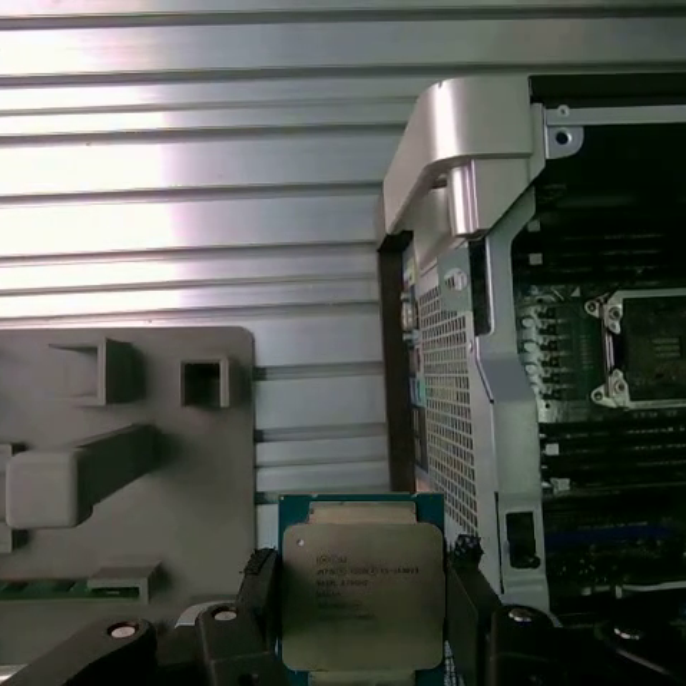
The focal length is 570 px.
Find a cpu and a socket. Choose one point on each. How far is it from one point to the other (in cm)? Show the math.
Cpu: at (364, 592), depth ≈ 14.9 cm
Socket: at (662, 348), depth ≈ 35.7 cm
Gap across the image ≈ 21.3 cm
Depth gap = 35.7 - 14.9 = 20.8 cm
Total distance = √(gap across the image² + depth gap²) = √(21.3² + 20.8²) = 29.8 cm
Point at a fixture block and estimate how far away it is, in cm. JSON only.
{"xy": [59, 471], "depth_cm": 21.8}
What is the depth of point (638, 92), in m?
0.21
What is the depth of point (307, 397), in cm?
36.7
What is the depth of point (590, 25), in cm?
38.4
